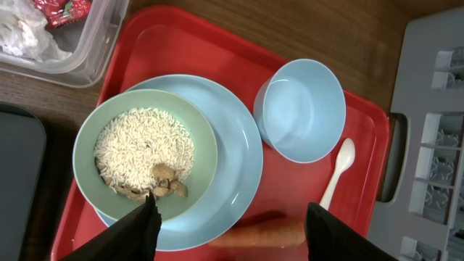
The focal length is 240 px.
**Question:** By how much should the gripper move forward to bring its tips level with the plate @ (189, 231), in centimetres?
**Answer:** 11.6 cm

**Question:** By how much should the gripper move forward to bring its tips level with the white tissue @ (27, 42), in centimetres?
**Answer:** 12.6 cm

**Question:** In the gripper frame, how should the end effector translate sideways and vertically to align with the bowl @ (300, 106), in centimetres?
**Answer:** right: 9.3 cm / down: 3.8 cm

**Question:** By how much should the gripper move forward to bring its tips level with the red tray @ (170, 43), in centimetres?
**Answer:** 19.8 cm

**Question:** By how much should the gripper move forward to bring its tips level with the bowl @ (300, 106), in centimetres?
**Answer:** 23.2 cm

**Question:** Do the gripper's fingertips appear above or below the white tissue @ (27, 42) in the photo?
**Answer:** below

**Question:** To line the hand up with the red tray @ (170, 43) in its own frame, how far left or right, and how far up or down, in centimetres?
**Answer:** left: 6.7 cm / up: 4.6 cm

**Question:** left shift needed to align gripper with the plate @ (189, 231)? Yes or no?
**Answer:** yes

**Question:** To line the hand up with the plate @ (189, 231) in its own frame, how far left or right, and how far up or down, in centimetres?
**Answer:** left: 4.8 cm / down: 14.5 cm

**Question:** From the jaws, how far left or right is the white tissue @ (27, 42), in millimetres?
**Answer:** left: 162 mm

